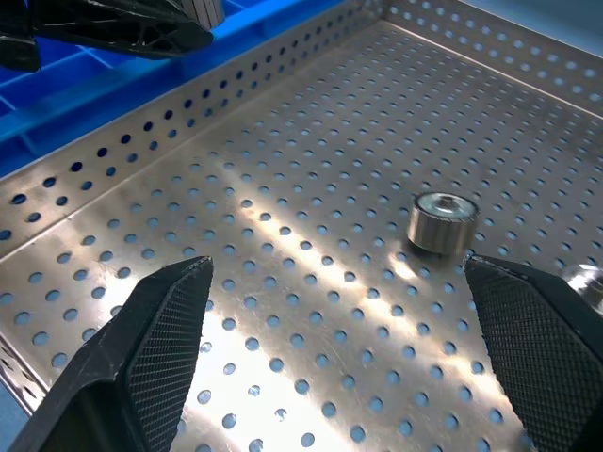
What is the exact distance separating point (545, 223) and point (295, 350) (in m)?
0.195

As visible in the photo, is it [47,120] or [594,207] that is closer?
[47,120]

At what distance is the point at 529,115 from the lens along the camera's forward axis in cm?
32.7

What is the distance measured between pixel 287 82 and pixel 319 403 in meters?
0.257

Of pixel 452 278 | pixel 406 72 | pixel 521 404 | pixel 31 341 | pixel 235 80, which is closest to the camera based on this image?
pixel 521 404

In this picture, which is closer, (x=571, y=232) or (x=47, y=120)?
(x=47, y=120)

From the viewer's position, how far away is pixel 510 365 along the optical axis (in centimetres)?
8.1

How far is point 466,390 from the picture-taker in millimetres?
184

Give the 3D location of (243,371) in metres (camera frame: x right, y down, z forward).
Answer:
(-0.026, 0.074, 0.185)

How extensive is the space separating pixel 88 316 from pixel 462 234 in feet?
0.684

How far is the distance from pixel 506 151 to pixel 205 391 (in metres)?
0.282

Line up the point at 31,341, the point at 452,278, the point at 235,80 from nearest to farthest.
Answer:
the point at 31,341
the point at 452,278
the point at 235,80

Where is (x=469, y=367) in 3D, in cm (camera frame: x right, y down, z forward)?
(9.0, 7.5, 19.1)

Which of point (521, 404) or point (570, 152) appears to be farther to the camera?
point (570, 152)

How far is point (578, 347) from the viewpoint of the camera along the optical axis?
6.2 cm

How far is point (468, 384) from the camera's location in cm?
18.6

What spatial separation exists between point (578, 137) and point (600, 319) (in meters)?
0.322

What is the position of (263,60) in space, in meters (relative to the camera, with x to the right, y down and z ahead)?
(-0.025, -0.128, 0.291)

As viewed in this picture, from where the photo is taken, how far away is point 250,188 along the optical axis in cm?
25.3

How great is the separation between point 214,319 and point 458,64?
13.22 inches

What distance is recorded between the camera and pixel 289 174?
263 mm

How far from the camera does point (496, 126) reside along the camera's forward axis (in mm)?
314

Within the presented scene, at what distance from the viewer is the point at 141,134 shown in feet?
0.779
